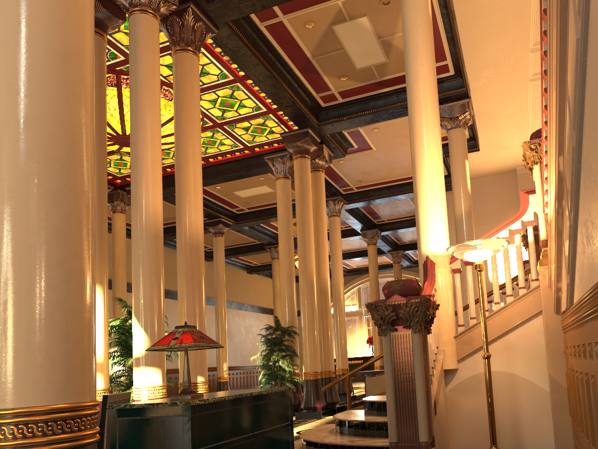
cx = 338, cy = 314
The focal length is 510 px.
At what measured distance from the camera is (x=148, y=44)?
19.8 feet

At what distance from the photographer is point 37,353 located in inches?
64.5

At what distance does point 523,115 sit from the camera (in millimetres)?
11431

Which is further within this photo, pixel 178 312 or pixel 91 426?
pixel 178 312

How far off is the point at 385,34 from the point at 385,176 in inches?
246

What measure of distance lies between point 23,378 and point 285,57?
8.21 m

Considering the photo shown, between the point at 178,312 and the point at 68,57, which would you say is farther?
the point at 178,312

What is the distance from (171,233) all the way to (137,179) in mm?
12379

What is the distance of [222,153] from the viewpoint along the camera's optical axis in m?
12.0

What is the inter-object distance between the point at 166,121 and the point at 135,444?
8.39 meters

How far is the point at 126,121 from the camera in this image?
9.24 meters

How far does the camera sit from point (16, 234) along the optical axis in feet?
5.45

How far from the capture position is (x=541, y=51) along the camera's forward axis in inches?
151

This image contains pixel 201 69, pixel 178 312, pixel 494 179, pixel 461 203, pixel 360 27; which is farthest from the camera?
pixel 494 179

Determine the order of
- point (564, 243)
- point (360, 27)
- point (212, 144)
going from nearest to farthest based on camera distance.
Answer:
point (564, 243) → point (360, 27) → point (212, 144)

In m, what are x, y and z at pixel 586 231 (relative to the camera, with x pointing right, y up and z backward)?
(1.44, 0.49, -2.97)

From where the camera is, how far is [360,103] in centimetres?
1006

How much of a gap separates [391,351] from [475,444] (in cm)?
218

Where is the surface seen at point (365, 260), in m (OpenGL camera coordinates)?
(1.32, 2.75, -25.57)

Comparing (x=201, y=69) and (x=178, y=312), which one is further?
(x=201, y=69)

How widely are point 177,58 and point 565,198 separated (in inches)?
223

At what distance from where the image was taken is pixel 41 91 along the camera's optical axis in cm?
173

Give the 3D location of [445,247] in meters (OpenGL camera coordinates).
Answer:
(1.15, 0.74, -5.50)
